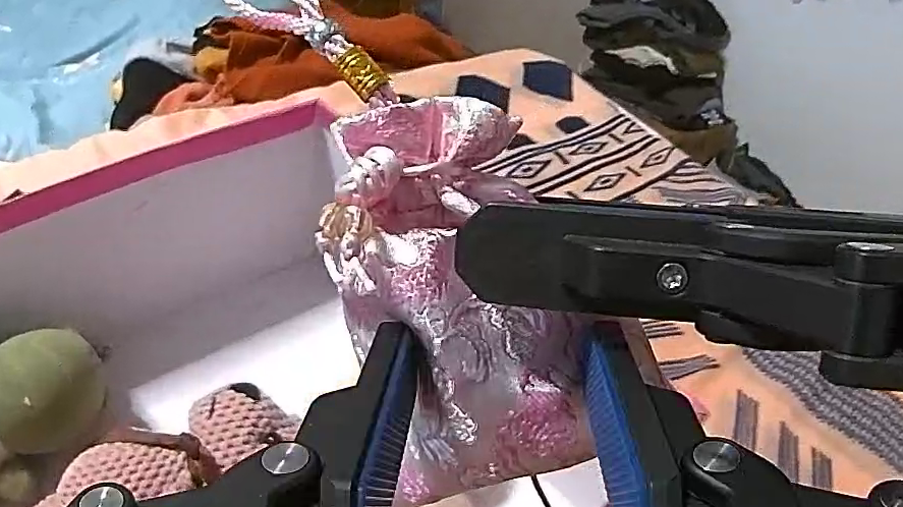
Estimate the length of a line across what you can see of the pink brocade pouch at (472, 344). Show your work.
Real size ≈ 8.0 cm
Edge pixels: (400, 103), (512, 477)
Size in the image = √((512 - 400)² + (477 - 103)²) = 390 px
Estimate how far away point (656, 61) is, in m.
1.519
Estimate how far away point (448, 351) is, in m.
0.117
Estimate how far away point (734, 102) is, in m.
1.613
